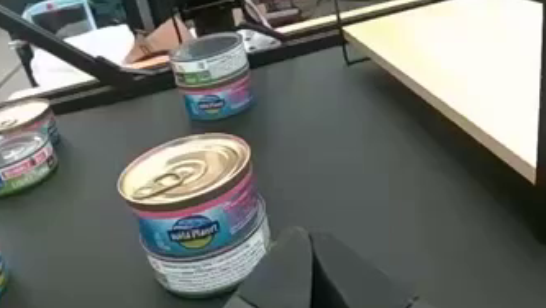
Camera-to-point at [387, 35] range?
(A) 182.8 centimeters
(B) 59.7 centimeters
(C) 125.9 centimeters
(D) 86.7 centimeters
(B)
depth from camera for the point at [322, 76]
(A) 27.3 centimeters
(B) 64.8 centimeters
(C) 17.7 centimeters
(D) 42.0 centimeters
(B)
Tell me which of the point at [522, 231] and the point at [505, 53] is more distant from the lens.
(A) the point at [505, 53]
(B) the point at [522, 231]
(A)
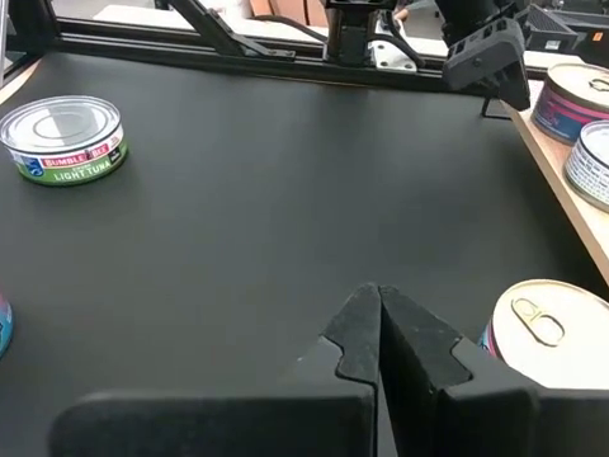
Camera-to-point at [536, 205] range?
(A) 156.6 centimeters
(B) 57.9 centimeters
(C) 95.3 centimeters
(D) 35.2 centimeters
(D)
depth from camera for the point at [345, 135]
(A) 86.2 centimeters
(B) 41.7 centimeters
(B)
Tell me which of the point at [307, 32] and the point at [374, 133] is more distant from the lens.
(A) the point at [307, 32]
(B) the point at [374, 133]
(A)
